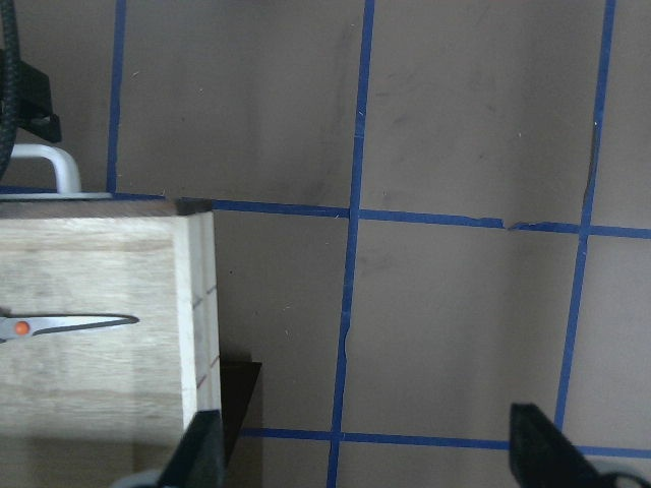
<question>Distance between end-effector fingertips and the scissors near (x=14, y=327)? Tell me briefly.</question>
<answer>Around 0.291 metres, I'd say.</answer>
